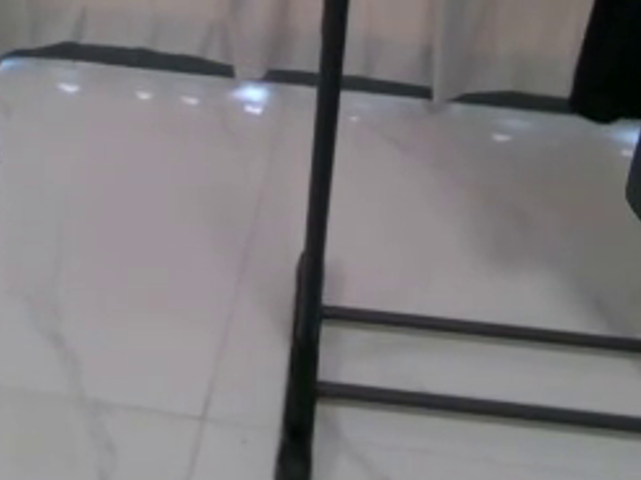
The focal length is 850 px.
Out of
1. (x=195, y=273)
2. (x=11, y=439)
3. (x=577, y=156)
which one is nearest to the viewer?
(x=11, y=439)

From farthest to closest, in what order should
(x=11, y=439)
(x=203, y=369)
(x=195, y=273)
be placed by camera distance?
(x=195, y=273)
(x=203, y=369)
(x=11, y=439)

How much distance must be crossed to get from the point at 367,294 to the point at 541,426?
0.302 metres

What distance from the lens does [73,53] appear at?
5.697 feet

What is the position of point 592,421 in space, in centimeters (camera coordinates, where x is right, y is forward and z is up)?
(32.7, 107.5, -21.7)

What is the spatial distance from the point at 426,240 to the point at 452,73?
47.5cm

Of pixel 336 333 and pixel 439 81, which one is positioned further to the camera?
pixel 439 81

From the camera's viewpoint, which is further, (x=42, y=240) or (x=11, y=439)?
(x=42, y=240)

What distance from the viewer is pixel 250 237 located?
1332 mm

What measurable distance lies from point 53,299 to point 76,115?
21.00 inches

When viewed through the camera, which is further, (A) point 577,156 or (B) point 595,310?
(A) point 577,156

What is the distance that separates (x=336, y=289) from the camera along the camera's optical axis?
4.105 ft

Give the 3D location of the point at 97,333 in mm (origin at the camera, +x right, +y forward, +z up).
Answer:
(-297, 1124, -124)

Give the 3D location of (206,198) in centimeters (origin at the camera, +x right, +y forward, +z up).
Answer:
(-19.0, 140.6, 7.0)

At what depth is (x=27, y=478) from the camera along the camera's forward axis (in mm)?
931

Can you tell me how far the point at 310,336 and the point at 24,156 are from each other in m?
0.687

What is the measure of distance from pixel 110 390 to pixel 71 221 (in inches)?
14.40

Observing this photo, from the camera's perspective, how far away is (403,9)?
167.9cm

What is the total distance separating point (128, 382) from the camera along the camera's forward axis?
1.063 meters

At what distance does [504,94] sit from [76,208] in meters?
0.908

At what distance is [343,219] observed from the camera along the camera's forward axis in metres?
1.395

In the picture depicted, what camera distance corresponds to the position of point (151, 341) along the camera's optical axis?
1121 mm

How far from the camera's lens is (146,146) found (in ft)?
4.965
